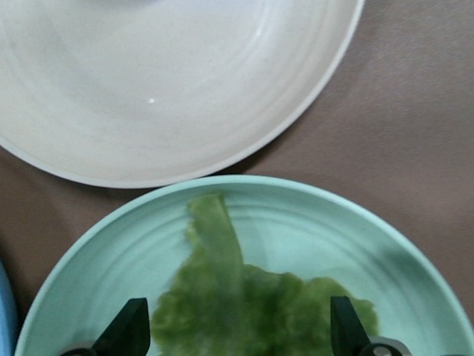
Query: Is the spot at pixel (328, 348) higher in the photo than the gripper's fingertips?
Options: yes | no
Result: no
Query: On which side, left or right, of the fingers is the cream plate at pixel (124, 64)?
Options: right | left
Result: left
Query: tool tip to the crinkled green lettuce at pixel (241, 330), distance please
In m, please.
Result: 0.011 meters.
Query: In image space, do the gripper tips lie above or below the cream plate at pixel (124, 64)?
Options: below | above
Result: below
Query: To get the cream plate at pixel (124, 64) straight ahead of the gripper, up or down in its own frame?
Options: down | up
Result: up
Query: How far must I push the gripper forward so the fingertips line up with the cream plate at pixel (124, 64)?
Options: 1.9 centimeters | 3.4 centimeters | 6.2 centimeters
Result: 1.9 centimeters
